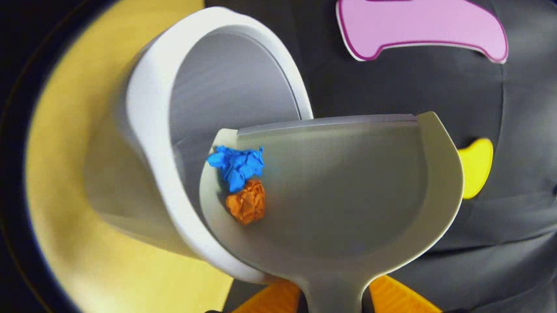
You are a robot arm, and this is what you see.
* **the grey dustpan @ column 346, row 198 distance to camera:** 15.3 cm
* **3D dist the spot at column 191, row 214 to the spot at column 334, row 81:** 37.6 cm
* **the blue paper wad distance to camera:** 17.7 cm
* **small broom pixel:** not visible
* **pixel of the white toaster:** no white toaster in view
